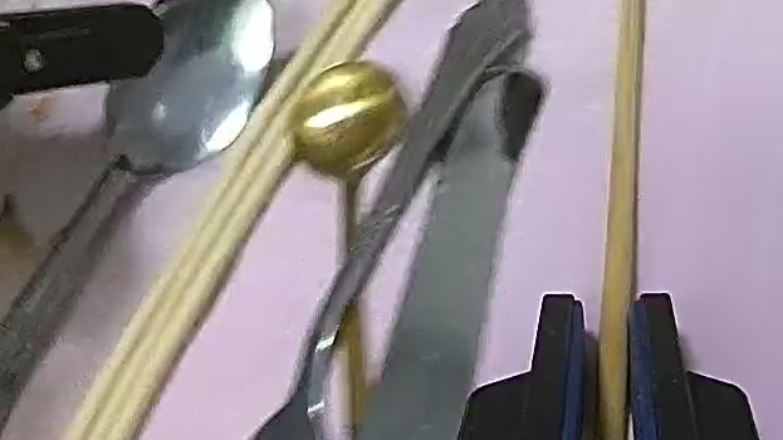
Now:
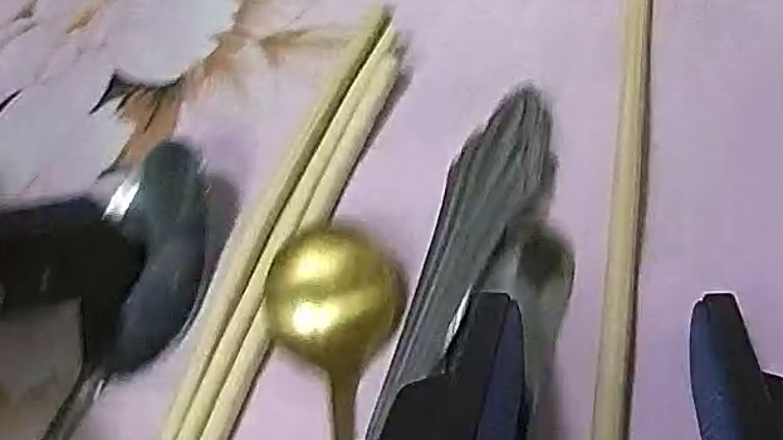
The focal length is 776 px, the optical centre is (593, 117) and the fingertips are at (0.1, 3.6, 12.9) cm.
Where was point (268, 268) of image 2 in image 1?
[290, 109]
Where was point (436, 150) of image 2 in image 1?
[434, 27]
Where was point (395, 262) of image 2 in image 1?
[399, 88]
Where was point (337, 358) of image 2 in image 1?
[348, 165]
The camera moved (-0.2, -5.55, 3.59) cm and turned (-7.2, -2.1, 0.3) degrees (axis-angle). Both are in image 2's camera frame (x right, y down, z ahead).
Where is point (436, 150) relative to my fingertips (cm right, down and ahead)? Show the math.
Match in image 1: (434, 27)
Lens distortion: small
With the camera's turn undone = (434, 27) rotated by (7.2, 2.1, -0.3) degrees = (459, -72)
Parallax in y = -72 - 150 = -222 px
Pixels from centre = -72 - 117 = -189 px
Depth = (focal length * move down - pixels from centre * move ahead) / parallax = (776 * (-5.55) - (-189) * 3.59) / (-222) = (-4306.8 - (-678.51)) / (-222) = -3628.29 / (-222) = 16.3 cm
Right of the camera = (x - centre x) * depth / focal length = (436 - 593) * 16.3 / 776 = -3.3 cm
Down from the camera = (y - centre y) * depth / focal length = (150 - 117) * 16.3 / 776 = 0.7 cm
Offset = (right, down, depth) - fingertips = (-3.3, 0.7, 16.3) - (0.1, 3.6, 12.9) = (-3.4, -2.9, 3.4) cm
Between the fingers? no
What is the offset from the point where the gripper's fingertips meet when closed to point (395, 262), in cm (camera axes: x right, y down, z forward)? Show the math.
Match in image 1: (399, 88)
Lens distortion: small
With the camera's turn undone = (399, 88) rotated by (7.2, 2.1, -0.3) degrees = (426, -9)
Parallax in y = -9 - 262 = -271 px
Pixels from centre = -9 - 117 = -126 px
Depth = (focal length * move down - pixels from centre * move ahead) / parallax = (776 * (-5.55) - (-126) * 3.59) / (-271) = (-4306.8 - (-452.34)) / (-271) = -3854.46 / (-271) = 14.2 cm
Right of the camera ~ -3.8 cm
Down from the camera ~ 2.8 cm
Offset = (right, down, depth) - fingertips = (-3.8, 2.8, 14.2) - (0.1, 3.6, 12.9) = (-3.9, -0.8, 1.3) cm
Between the fingers? maybe
